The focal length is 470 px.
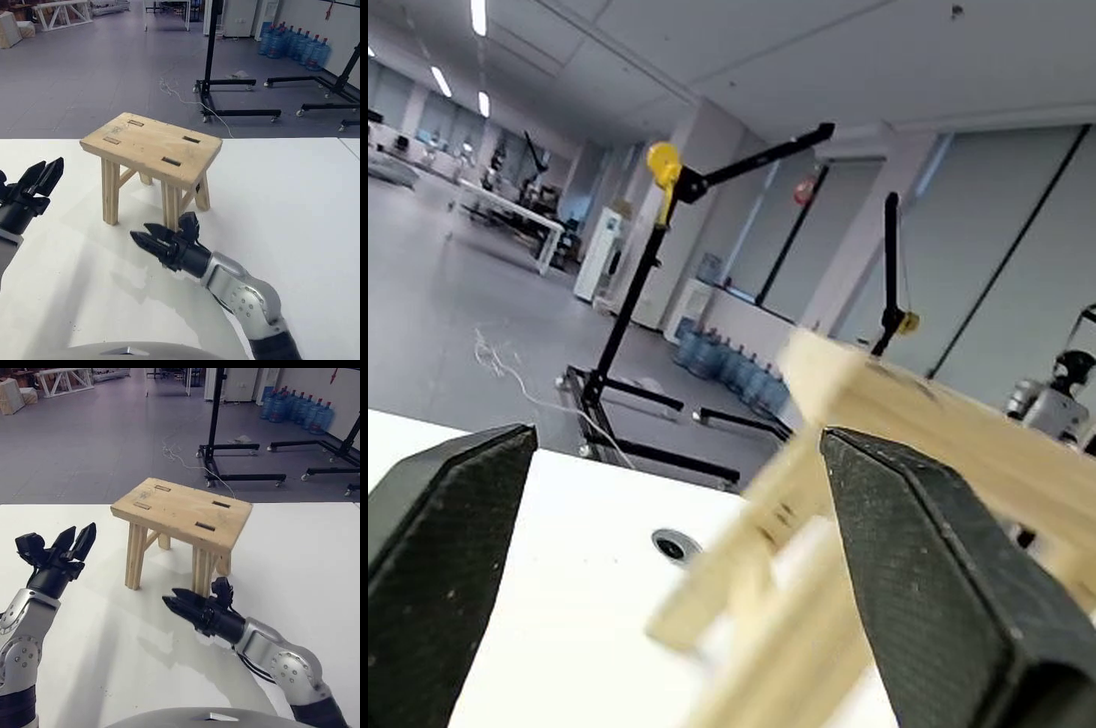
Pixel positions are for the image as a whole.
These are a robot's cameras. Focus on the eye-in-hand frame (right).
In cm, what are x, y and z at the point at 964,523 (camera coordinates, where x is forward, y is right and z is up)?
(6.3, 3.0, -2.1)

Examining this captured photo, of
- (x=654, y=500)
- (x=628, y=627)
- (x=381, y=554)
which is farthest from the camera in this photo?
(x=654, y=500)

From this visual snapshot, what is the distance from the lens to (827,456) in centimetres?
10.1

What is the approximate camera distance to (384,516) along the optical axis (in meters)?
0.054

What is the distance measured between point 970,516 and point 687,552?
403 millimetres

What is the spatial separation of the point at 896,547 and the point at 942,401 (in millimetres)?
109

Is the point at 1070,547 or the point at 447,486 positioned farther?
the point at 1070,547

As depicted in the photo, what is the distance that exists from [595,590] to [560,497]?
114 mm

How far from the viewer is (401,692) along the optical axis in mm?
50

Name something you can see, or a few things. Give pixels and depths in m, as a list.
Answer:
- stool [1003, 456]: 0.169 m

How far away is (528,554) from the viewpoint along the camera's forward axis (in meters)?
0.327

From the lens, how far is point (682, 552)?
426 mm

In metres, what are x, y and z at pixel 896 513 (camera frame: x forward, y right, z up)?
(0.071, 0.024, -0.022)

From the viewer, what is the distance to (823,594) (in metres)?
0.171

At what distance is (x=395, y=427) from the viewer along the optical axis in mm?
388

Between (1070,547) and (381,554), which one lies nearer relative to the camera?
(381,554)

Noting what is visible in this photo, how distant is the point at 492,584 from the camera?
7.5 centimetres
